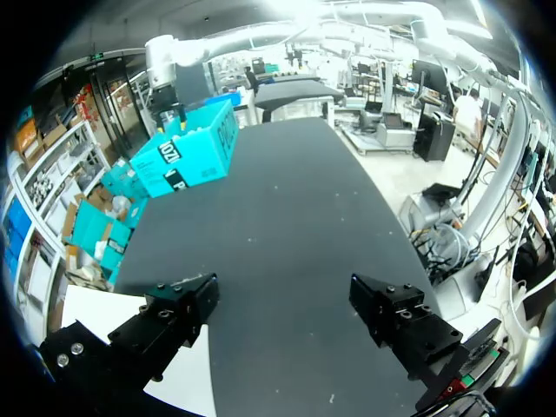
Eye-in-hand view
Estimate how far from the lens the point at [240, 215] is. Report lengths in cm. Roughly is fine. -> 39 cm.
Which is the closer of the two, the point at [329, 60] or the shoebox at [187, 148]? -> It looks like the shoebox at [187, 148] is nearer.
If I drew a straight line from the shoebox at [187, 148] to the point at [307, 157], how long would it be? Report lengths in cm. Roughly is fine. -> It comes to 34 cm.
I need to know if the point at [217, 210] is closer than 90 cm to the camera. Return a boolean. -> True
